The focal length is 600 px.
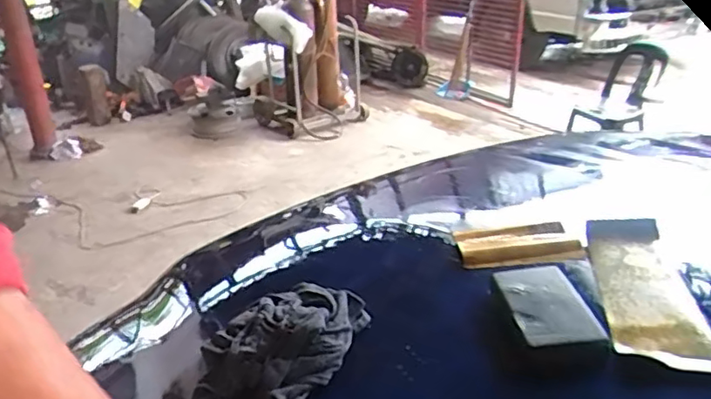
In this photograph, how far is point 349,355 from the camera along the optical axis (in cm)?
58.6

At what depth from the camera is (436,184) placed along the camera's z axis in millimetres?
1528

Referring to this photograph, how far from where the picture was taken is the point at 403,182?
5.090 feet

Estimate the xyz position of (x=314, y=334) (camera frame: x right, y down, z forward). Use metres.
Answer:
(-0.039, 0.130, 0.571)

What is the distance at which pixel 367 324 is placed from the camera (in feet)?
2.088

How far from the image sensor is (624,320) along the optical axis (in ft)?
1.975

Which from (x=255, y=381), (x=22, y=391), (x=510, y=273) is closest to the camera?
(x=22, y=391)

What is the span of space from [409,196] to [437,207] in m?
0.079

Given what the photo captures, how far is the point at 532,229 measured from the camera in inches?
31.75

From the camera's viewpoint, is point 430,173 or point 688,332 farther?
point 430,173

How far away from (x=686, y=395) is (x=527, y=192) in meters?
1.030

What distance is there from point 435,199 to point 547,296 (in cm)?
96.3

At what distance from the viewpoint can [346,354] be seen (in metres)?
0.577

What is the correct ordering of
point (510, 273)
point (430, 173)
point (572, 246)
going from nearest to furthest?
point (510, 273) < point (572, 246) < point (430, 173)

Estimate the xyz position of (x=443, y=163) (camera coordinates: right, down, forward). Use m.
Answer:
(0.212, -0.088, 1.465)

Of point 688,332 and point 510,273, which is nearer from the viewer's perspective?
point 688,332

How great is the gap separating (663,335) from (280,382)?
1.174ft

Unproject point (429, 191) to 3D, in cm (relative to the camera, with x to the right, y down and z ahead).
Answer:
(19.1, -2.1, 154.7)

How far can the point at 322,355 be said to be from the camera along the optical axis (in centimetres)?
56.1

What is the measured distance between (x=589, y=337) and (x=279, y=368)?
0.278 meters

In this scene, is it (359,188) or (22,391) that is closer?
(22,391)

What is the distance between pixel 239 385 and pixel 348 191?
3.641ft

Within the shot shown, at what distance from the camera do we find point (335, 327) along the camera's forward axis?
0.584 metres
